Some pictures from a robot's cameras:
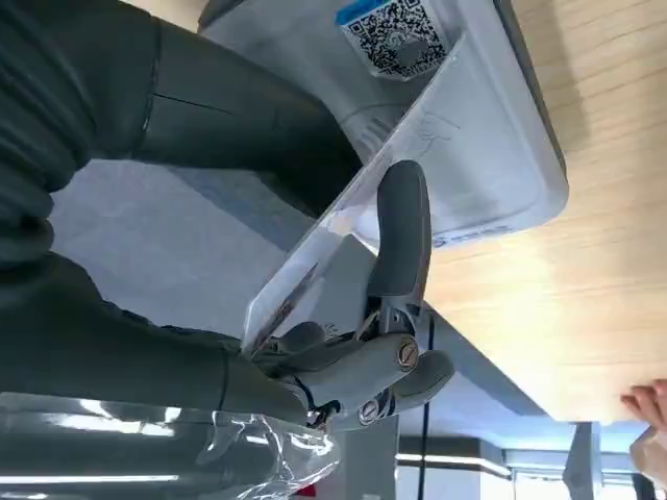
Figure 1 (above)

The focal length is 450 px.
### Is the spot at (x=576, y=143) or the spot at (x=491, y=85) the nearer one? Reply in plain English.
Weighing the spot at (x=576, y=143) against the spot at (x=491, y=85) for camera distance, the nearer is the spot at (x=491, y=85).

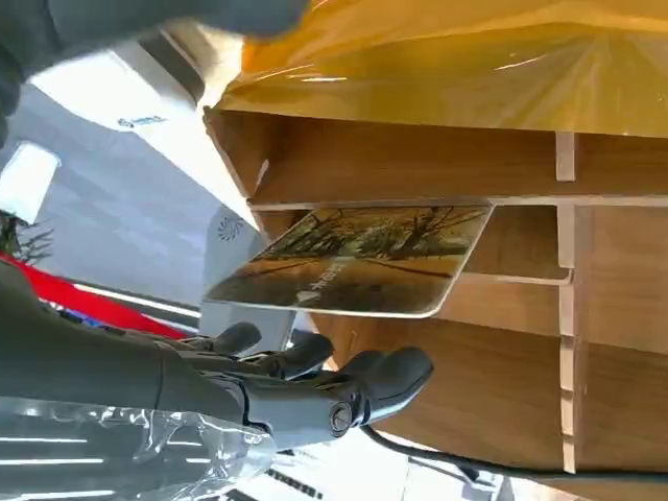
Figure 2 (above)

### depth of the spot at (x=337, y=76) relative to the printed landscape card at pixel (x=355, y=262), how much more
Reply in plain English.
Along the viewing axis, the spot at (x=337, y=76) lies beyond the printed landscape card at pixel (x=355, y=262) by 2.0 cm.

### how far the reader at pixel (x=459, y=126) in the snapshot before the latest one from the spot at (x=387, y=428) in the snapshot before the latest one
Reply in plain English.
Going straight from the reader at pixel (x=459, y=126) in the snapshot before the latest one to the spot at (x=387, y=428) in the snapshot before the latest one covers 111.2 cm.

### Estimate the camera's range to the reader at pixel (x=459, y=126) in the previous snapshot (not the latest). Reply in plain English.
The distance between the lens and the reader at pixel (x=459, y=126) in the previous snapshot (not the latest) is 13.3 cm.

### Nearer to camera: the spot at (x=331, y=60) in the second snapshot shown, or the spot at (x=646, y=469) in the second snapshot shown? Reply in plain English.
Measured from the camera, the closer of the spot at (x=331, y=60) in the second snapshot shown and the spot at (x=646, y=469) in the second snapshot shown is the spot at (x=331, y=60) in the second snapshot shown.

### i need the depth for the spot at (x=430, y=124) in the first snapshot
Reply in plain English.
Measured from the camera, the spot at (x=430, y=124) in the first snapshot is 13.4 cm away.

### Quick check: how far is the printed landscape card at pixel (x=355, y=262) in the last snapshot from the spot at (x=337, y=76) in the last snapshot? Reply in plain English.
The distance from the printed landscape card at pixel (x=355, y=262) in the last snapshot to the spot at (x=337, y=76) in the last snapshot is 5.3 cm.

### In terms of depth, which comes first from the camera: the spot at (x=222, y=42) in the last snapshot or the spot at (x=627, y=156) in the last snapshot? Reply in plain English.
In the comparison between the spot at (x=222, y=42) in the last snapshot and the spot at (x=627, y=156) in the last snapshot, the closer to the camera is the spot at (x=627, y=156) in the last snapshot.

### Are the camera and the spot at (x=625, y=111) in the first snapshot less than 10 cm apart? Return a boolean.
false

